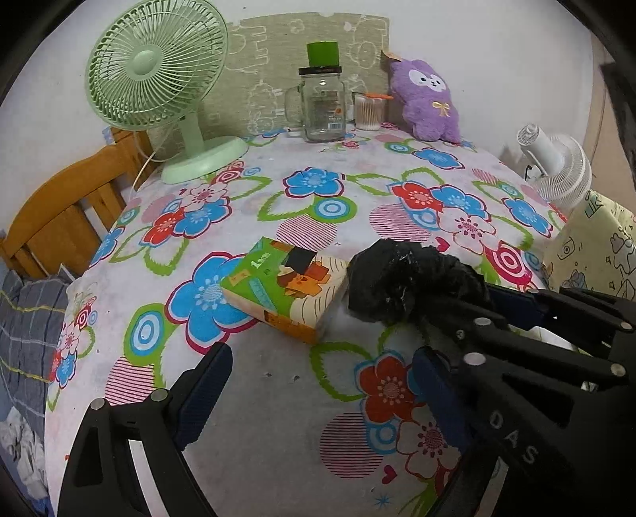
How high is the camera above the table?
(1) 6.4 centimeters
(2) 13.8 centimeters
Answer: 2
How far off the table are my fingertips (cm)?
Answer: 1.6 centimeters.
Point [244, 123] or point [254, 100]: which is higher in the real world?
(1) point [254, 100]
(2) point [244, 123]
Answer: 1
